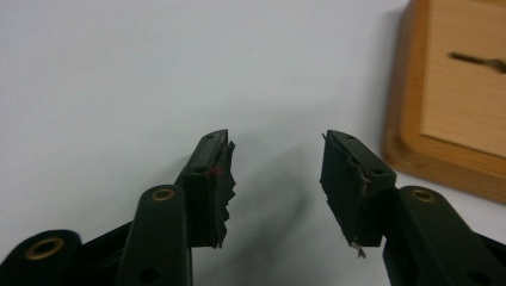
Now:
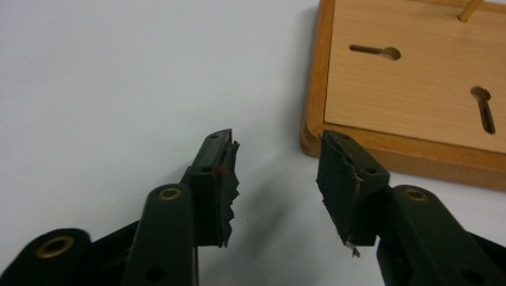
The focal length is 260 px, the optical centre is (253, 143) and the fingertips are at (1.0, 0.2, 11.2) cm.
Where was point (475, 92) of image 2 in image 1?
out of view
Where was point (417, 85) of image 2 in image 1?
out of view
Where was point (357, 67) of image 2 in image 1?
[458, 77]
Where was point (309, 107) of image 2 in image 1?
[403, 116]
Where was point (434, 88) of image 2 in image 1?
out of view
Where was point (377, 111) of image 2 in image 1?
[482, 129]
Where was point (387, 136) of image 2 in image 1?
[495, 158]
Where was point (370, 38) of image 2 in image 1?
[473, 47]
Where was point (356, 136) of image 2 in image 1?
[457, 154]
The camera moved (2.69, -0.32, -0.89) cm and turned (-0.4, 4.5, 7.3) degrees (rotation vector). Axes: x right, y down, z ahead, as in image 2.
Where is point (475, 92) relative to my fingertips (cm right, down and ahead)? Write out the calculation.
Same point in image 1: out of view, so can't triangulate
Depth by eye: about 13.0 cm
Right of the camera: about 11.3 cm
Down from the camera: about -2.6 cm
From the fingertips = (right, down, depth) - fingertips = (11.3, -2.6, 13.0) - (1.0, 0.2, 11.2) = (10.3, -2.8, 1.8) cm
Between the fingers? no
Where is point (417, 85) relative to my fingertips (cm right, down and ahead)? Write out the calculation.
Same point in image 1: out of view, so can't triangulate
Depth by eye: about 13.2 cm
Right of the camera = (x - centre x) * depth / focal length = (417 - 253) * 13.2 / 260 = 8.3 cm
Down from the camera = (y - centre y) * depth / focal length = (85 - 143) * 13.2 / 260 = -2.9 cm
From the fingertips = (right, down, depth) - fingertips = (8.3, -2.9, 13.2) - (1.0, 0.2, 11.2) = (7.3, -3.1, 2.0) cm
Between the fingers? no
